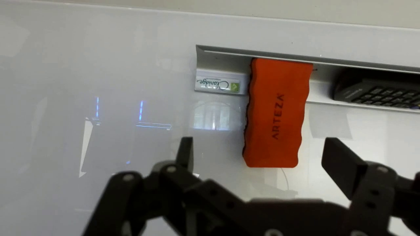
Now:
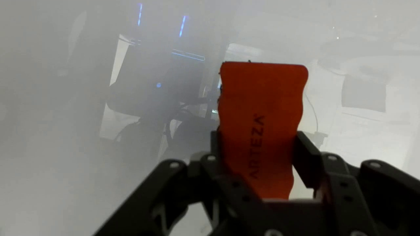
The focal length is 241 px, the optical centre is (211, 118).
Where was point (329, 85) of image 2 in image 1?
hidden
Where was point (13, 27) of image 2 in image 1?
out of view
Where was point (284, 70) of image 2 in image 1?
moved
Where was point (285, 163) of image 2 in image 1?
moved
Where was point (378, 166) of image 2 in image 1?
on the gripper
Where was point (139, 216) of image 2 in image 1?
on the gripper
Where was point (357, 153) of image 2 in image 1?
out of view
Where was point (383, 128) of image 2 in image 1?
out of view
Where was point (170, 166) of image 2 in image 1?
on the gripper
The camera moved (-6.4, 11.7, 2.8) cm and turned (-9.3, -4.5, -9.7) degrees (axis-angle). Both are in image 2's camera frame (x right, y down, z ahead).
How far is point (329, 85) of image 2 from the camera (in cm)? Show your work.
Match in image 1: hidden, so can't triangulate
Depth ≈ 27.1 cm
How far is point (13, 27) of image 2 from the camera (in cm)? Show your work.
Match in image 1: out of view, so can't triangulate
Depth ≈ 27.7 cm
